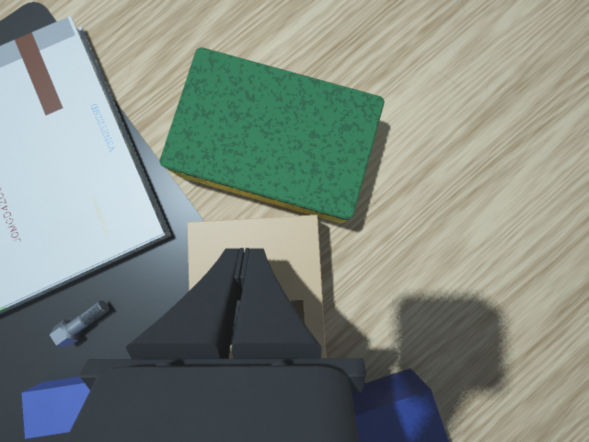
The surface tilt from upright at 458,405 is 90 deg.
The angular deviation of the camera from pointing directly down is 5 deg.
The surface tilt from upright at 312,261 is 90 deg.
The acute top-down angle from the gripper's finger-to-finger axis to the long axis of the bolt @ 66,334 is 36 deg.
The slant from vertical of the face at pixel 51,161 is 90 deg.
